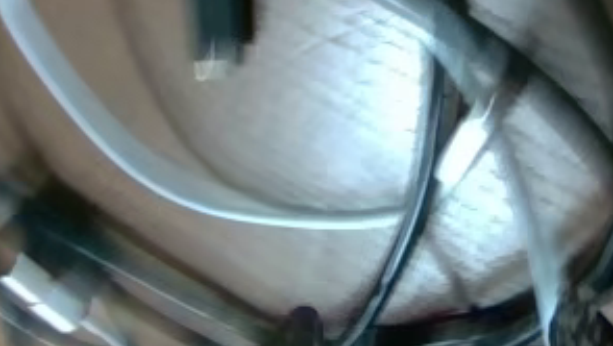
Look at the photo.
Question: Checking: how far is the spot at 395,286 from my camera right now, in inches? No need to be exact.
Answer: 6

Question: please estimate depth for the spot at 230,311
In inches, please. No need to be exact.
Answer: 8

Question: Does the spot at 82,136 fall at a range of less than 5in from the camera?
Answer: no

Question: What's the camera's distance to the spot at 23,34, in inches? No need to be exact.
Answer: 7

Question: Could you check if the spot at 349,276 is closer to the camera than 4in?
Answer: no

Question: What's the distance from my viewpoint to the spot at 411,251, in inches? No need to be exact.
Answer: 6

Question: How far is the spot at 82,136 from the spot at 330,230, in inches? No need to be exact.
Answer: 3

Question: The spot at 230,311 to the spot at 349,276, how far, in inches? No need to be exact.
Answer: 2

